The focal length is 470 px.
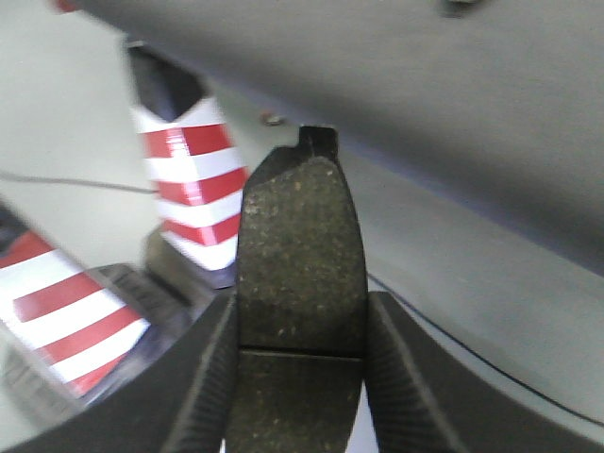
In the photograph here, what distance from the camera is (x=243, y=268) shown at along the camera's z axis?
0.117 meters

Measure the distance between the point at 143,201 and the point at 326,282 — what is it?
4.452 ft

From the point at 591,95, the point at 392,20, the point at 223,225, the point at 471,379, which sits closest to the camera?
the point at 471,379

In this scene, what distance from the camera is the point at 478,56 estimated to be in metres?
0.441

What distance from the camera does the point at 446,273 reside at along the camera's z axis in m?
1.166

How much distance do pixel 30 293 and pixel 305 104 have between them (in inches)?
22.09

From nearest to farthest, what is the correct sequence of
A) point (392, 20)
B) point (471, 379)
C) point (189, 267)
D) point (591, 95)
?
point (471, 379) → point (591, 95) → point (392, 20) → point (189, 267)

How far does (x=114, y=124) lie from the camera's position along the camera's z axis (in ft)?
5.271

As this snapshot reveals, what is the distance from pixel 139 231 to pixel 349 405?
129.5 centimetres

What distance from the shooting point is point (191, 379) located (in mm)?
80

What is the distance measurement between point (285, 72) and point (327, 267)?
1.323ft

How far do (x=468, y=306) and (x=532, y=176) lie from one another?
2.702ft

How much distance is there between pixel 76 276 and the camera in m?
0.856

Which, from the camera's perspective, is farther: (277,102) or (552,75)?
(277,102)

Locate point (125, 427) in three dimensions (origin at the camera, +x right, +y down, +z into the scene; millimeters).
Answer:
(-25, 30, 66)

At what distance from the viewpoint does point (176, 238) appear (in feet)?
3.661

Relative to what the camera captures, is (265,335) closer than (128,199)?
Yes

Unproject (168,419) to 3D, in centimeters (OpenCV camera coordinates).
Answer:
(-2.0, 3.0, 6.9)

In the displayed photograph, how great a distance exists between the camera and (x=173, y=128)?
33.40 inches

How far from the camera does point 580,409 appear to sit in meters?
0.954

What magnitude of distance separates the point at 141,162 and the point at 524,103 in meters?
1.289

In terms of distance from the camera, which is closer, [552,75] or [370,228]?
[552,75]

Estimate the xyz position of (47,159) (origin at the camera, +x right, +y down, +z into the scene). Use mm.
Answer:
(-833, -173, 1537)
